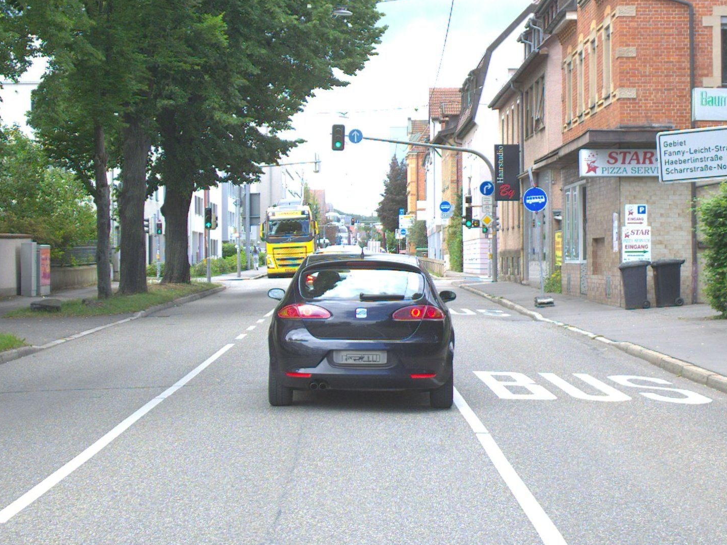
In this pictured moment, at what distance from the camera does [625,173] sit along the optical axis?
4079cm

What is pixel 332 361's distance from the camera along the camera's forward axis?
15200 millimetres

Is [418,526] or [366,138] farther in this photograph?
[366,138]

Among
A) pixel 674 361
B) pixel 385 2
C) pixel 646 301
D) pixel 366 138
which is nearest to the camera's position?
pixel 674 361

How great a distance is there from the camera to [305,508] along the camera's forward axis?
393 inches

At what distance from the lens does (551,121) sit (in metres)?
57.8

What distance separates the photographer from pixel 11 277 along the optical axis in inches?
1888

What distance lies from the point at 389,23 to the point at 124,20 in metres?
21.4

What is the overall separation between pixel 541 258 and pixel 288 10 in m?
13.0

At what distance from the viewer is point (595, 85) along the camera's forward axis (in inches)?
1834

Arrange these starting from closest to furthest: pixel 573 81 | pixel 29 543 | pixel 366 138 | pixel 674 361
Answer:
1. pixel 29 543
2. pixel 674 361
3. pixel 573 81
4. pixel 366 138

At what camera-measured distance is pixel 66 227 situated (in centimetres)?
5612

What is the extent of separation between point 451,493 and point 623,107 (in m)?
31.5

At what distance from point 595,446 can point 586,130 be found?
118 ft

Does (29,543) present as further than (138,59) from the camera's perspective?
No

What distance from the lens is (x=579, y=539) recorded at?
9.13 meters

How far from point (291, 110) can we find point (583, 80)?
50.1 feet

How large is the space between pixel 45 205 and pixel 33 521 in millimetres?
47008

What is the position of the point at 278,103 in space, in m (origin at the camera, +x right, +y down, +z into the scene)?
(-2.88, -5.70, 58.97)

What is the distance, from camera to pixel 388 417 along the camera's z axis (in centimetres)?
1515

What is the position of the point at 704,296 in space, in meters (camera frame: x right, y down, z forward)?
(7.74, 0.55, 39.36)

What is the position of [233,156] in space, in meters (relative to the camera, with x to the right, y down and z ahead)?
(-4.63, -4.11, 61.78)

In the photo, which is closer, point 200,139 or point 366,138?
point 200,139
